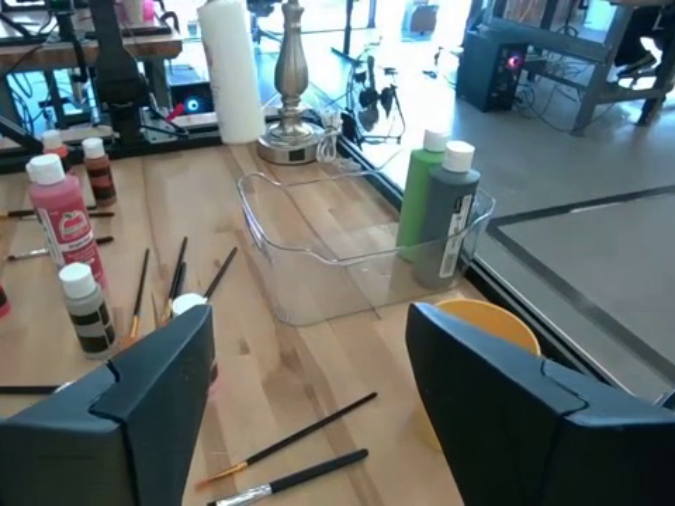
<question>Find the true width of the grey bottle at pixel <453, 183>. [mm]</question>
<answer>~45 mm</answer>
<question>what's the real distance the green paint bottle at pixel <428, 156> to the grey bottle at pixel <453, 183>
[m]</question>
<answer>~0.055 m</answer>
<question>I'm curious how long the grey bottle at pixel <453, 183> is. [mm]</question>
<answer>~161 mm</answer>
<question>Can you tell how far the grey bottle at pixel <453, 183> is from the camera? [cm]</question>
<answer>~44.8 cm</answer>
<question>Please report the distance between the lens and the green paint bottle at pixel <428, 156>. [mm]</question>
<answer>~489 mm</answer>
